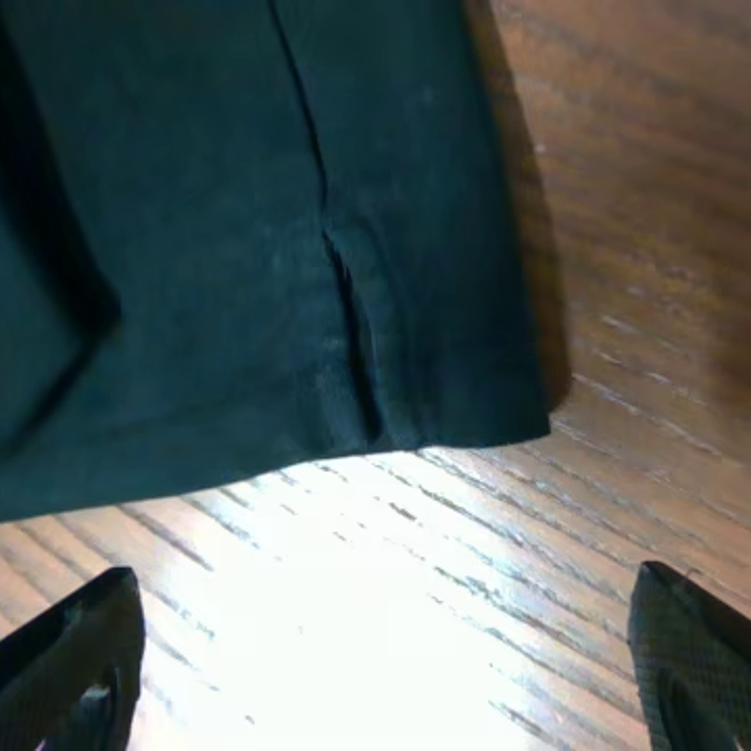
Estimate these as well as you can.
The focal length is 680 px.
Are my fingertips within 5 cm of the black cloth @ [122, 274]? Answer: no
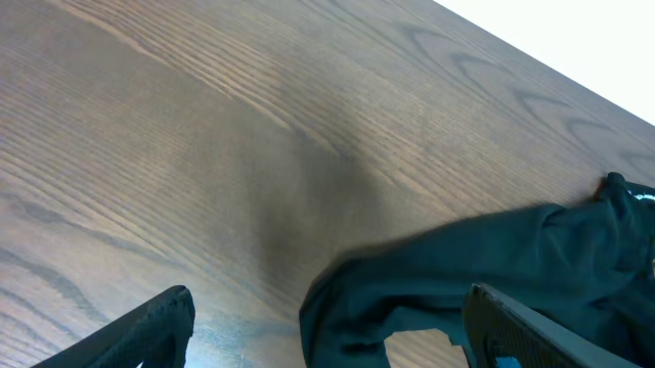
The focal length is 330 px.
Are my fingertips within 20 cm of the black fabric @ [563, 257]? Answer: no
